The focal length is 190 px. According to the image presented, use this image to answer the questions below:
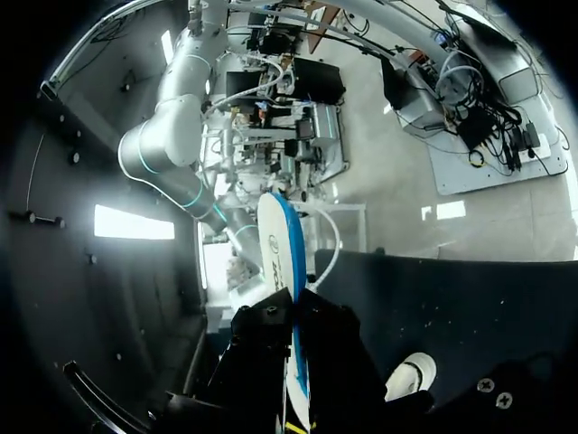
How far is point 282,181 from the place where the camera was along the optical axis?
3.46m

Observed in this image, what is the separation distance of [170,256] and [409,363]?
14.978 feet

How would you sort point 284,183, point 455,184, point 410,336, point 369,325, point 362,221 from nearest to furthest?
point 410,336, point 369,325, point 455,184, point 362,221, point 284,183

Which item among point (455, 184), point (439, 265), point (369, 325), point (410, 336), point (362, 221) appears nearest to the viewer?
point (439, 265)

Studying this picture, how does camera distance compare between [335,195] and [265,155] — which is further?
[265,155]

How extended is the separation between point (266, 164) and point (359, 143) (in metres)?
2.46

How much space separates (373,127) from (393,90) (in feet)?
2.49

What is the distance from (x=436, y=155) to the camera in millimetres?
751

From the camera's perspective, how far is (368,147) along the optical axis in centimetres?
142.1

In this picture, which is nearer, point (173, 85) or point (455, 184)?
point (173, 85)

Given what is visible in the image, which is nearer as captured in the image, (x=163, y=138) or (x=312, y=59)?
(x=163, y=138)

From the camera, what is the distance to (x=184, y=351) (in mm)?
3028

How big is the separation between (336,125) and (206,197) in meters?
1.72

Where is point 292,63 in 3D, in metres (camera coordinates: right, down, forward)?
(-0.022, -1.658, 1.495)

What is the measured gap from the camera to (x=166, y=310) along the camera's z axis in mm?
3009

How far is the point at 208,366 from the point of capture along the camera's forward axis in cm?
308.6

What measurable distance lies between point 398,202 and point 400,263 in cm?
97.7

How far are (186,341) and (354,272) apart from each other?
4697mm

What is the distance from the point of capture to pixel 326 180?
2.21 metres

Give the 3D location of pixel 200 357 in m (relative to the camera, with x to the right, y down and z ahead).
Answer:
(-2.015, 2.925, 2.985)

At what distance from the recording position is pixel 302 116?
185.1cm

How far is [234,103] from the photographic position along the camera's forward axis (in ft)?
6.03

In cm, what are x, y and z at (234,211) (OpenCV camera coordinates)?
(-18.1, -3.3, 55.8)
